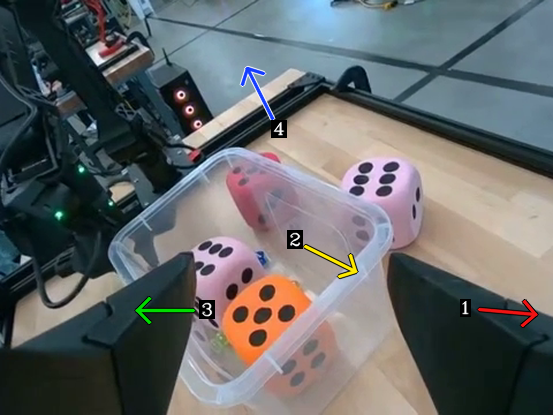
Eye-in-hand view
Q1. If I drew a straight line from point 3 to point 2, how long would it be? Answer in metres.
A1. 0.212 m.

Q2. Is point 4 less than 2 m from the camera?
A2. Nope.

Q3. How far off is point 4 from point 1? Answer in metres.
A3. 3.879 m.

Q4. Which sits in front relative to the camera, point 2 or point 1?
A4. Point 1.

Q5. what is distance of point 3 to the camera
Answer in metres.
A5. 0.069 m.

